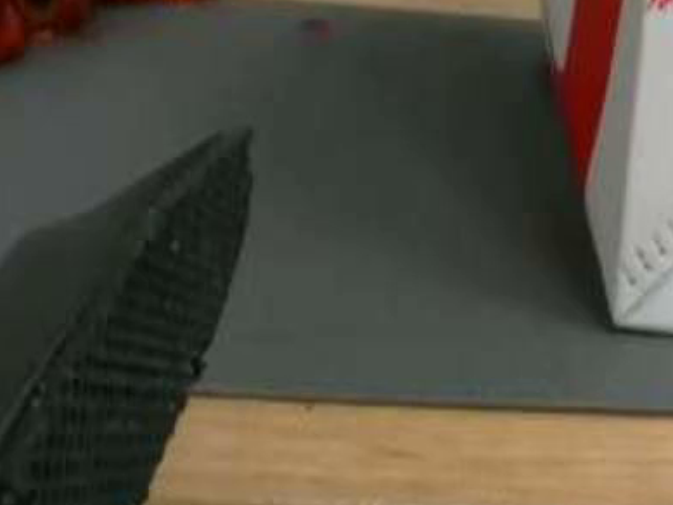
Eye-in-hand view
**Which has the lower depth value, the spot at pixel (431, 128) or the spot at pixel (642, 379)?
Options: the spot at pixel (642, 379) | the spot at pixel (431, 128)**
the spot at pixel (642, 379)

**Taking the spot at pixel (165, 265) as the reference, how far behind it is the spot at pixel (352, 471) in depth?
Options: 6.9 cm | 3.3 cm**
6.9 cm

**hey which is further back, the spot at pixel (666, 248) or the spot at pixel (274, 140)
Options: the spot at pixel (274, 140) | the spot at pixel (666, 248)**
the spot at pixel (274, 140)

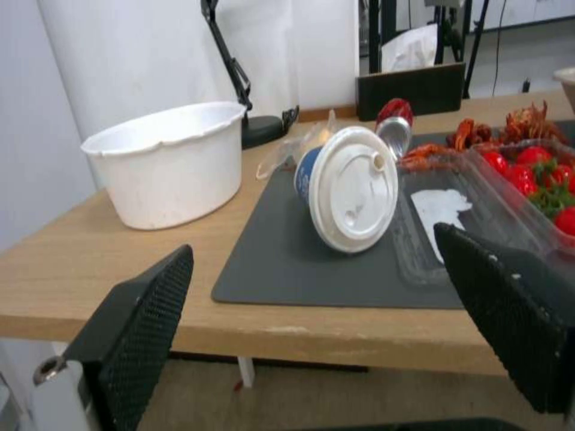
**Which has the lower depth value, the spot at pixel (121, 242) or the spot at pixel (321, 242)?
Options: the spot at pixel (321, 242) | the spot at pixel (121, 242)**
the spot at pixel (321, 242)

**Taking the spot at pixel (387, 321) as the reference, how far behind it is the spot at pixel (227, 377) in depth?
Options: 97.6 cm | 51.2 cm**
97.6 cm

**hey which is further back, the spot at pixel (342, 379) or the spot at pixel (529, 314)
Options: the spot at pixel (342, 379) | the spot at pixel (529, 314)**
the spot at pixel (342, 379)

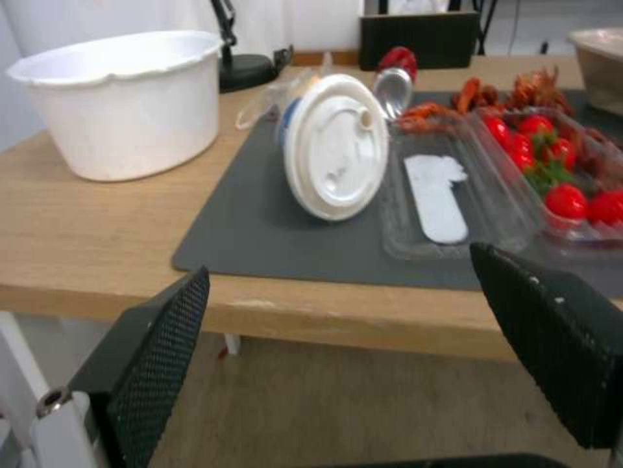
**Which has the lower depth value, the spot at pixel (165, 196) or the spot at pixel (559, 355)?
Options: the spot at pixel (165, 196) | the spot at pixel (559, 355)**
the spot at pixel (559, 355)

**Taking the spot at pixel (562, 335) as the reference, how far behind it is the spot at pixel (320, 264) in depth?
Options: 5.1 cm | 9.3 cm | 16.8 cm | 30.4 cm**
16.8 cm

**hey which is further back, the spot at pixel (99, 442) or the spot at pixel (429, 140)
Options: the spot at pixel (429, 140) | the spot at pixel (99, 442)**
the spot at pixel (429, 140)

